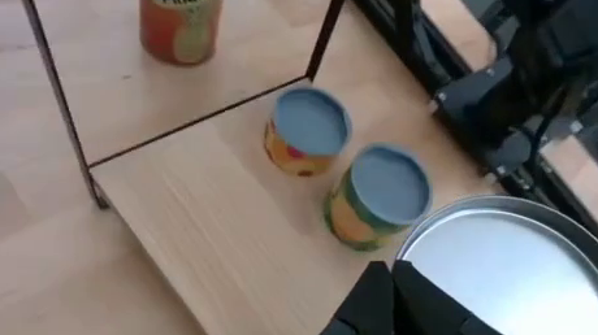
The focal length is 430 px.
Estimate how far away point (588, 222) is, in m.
0.495
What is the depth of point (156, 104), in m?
0.359
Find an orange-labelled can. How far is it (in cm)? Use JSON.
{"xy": [181, 9], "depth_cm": 33.0}
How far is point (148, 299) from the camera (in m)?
0.297
